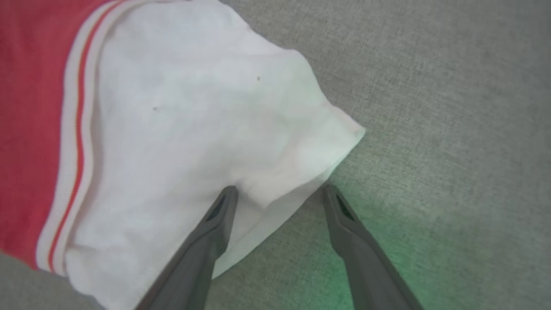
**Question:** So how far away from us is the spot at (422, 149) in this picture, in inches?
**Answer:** 4.0 inches

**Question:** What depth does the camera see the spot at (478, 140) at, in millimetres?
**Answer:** 103 millimetres

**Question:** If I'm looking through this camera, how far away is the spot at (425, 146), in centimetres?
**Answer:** 10.2 centimetres

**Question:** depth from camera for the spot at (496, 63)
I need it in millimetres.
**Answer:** 112 millimetres

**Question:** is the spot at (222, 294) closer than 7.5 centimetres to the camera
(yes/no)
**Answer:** no

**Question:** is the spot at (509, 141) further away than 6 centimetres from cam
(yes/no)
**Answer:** yes

